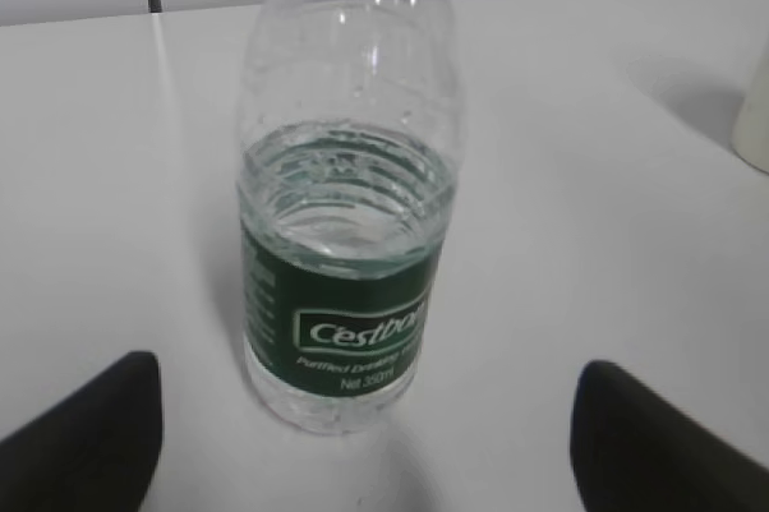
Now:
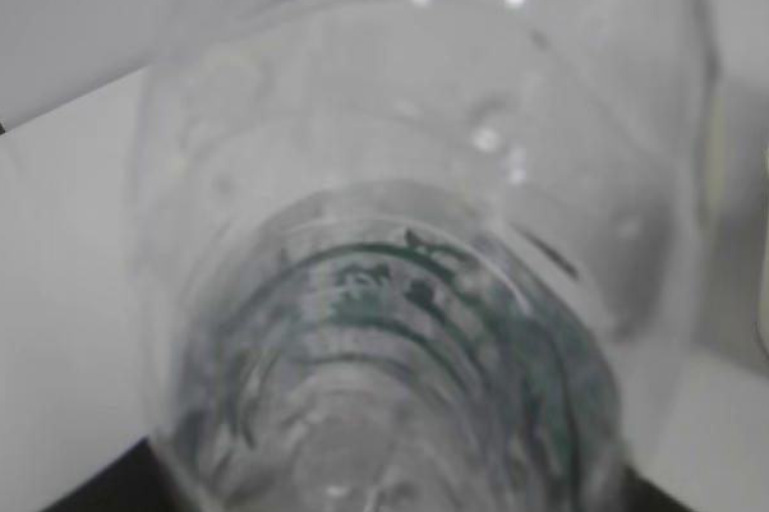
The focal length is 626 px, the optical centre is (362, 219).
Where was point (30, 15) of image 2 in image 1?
out of view
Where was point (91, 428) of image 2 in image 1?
[165, 213]
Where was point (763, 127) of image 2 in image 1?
out of view
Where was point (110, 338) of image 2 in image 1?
[197, 162]
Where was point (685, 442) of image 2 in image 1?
[648, 364]
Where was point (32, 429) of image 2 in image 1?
[118, 200]
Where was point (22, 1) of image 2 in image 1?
out of view
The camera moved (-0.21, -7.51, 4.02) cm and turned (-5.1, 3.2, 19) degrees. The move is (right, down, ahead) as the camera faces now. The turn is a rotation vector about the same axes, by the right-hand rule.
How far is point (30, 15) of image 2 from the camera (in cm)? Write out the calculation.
Same point in image 1: out of view, so can't triangulate
Estimated depth ≈ 35.6 cm
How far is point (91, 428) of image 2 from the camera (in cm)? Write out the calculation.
Same point in image 1: (165, 213)
Lens distortion: small
Corrected for the turn = (165, 213) rotated by (5.1, -3.2, -19) degrees = (126, 229)
Parallax in y = 229 - 428 = -199 px
Pixels from centre = 229 - 219 = 10 px
Depth = (focal length * move down - pixels from centre * move ahead) / parallax = (626 * (-7.51) - 10 * 4.02) / (-199) = (-4701.26 - 40.2) / (-199) = -4741.46 / (-199) = 23.8 cm
